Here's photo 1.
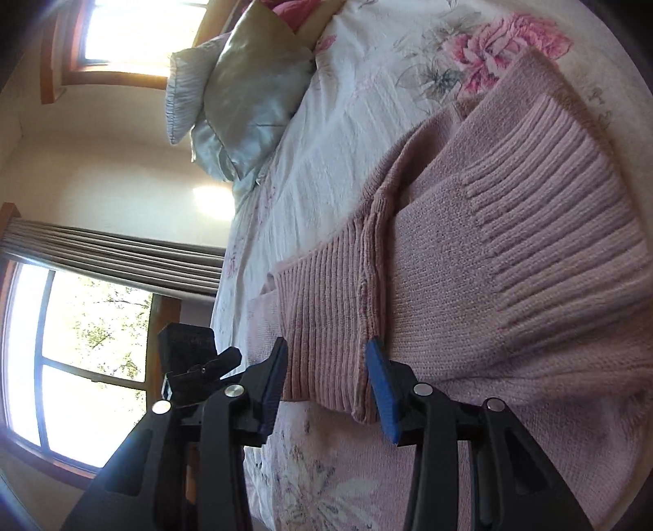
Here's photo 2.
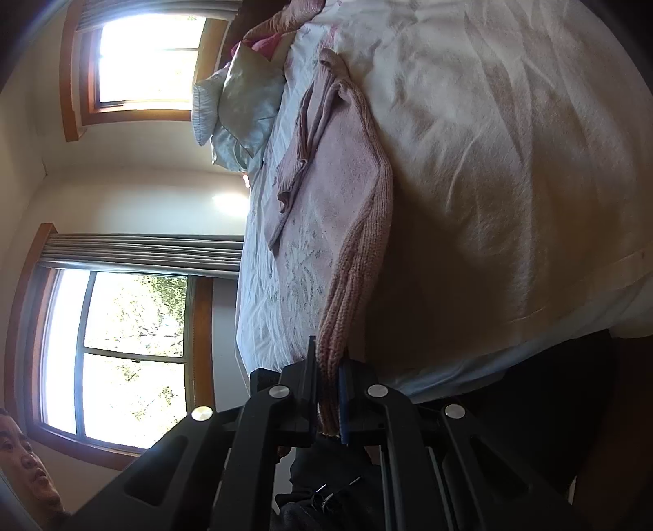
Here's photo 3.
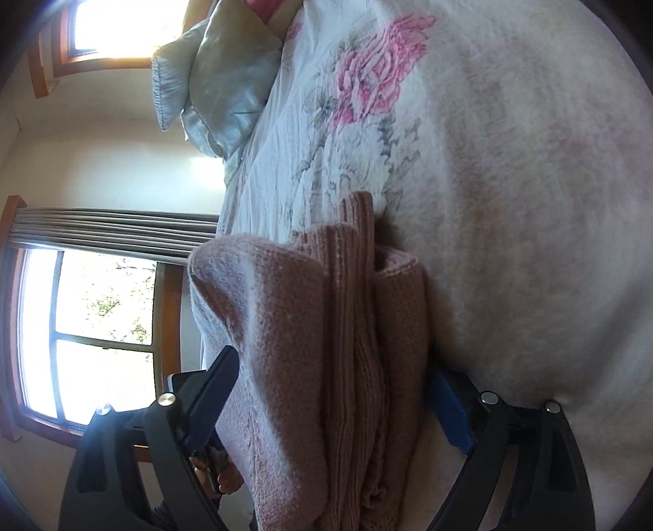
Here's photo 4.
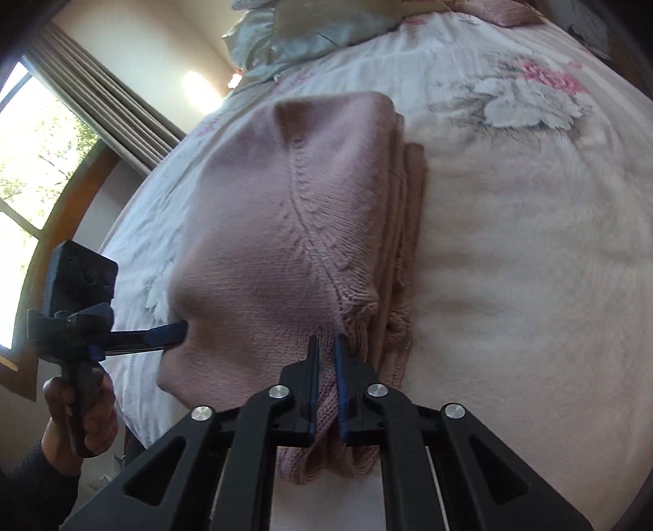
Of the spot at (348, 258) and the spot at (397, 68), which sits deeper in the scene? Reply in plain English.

Looks like the spot at (397, 68).

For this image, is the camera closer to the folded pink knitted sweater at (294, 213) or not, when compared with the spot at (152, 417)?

yes

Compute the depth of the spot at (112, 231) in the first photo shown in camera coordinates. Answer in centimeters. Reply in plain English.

Close to 117 cm.

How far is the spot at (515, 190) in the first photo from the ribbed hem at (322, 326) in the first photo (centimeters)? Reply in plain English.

Estimated: 17 cm.

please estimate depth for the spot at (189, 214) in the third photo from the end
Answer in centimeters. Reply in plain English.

The spot at (189, 214) in the third photo from the end sits about 192 cm away.

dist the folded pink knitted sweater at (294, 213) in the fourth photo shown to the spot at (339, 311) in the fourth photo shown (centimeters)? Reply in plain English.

Roughly 7 cm.

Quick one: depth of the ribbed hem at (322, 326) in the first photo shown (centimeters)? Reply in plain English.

It's roughly 21 cm from the lens.

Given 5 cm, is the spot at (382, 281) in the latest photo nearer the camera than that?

no

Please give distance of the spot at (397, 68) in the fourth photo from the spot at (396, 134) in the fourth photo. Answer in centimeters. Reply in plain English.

Estimated: 26 cm.

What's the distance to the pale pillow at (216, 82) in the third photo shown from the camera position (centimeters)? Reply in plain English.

Roughly 52 cm from the viewpoint.

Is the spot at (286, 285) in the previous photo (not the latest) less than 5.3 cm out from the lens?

no

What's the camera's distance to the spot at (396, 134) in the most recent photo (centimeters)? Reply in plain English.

It's roughly 15 cm from the lens.

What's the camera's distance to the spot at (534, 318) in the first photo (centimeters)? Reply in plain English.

7 cm, roughly.

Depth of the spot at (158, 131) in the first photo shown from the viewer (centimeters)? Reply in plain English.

Estimated at 148 cm.

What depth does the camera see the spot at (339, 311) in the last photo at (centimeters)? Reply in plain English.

It's about 11 cm away.

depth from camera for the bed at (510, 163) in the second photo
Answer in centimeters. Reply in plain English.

Depth: 11 cm.

